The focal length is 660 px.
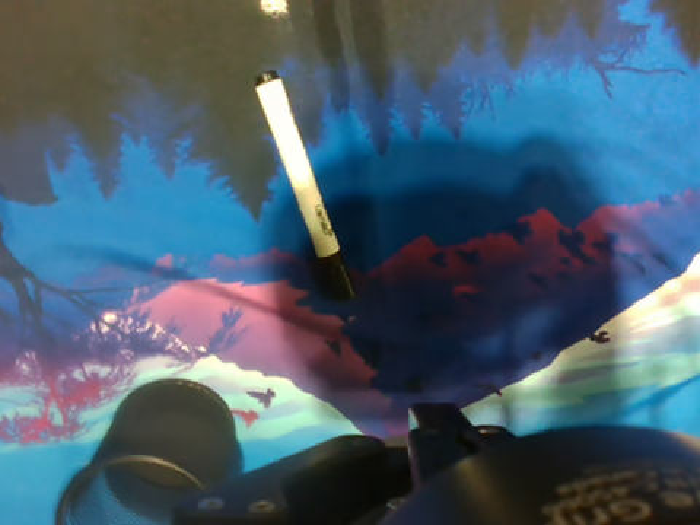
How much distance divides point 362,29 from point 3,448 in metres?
0.36

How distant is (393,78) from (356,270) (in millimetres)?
120

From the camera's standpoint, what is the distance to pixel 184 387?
1.417 ft

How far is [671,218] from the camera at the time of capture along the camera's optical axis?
0.43 m

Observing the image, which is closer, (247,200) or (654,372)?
(247,200)

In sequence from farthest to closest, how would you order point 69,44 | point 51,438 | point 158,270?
point 51,438
point 158,270
point 69,44

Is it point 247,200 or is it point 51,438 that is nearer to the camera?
point 247,200

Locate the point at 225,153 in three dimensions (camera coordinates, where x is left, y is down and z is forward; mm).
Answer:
(75, -66, 395)

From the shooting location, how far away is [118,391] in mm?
433

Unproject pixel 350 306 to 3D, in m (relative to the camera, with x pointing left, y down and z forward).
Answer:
(0.000, 0.029, 0.428)

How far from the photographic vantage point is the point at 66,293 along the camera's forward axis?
0.41m

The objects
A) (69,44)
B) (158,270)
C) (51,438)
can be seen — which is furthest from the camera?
(51,438)

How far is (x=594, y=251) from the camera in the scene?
0.43 meters

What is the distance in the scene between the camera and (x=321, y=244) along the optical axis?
413mm

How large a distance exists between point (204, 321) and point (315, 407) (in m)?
0.10

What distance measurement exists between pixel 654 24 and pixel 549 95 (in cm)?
7.0

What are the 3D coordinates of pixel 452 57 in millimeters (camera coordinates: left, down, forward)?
(-60, -120, 390)

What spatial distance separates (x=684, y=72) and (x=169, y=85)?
0.30 metres

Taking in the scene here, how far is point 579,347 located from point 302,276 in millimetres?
192

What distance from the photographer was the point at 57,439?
439 millimetres

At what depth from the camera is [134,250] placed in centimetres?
40.6

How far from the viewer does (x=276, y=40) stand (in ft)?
1.24

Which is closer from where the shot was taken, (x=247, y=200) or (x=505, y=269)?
(x=247, y=200)
